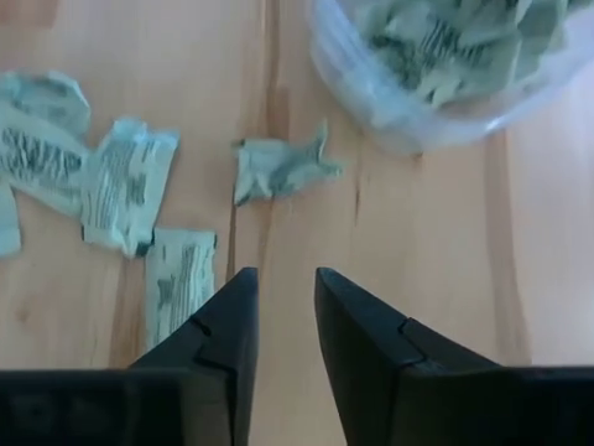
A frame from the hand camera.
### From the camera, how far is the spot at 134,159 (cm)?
15.7

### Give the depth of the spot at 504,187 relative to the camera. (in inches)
7.9

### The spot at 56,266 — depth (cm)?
15.2

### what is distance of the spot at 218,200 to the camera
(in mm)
171

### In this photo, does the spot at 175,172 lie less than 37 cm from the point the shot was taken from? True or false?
True.

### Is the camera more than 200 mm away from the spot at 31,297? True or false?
False.

